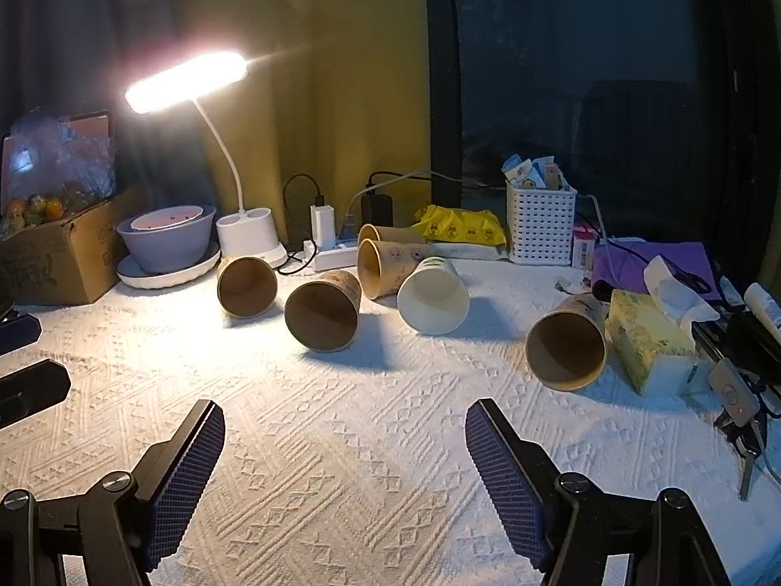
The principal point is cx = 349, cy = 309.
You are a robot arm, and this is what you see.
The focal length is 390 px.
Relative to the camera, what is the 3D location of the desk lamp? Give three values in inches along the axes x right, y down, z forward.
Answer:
(-6.1, -4.1, 22.6)
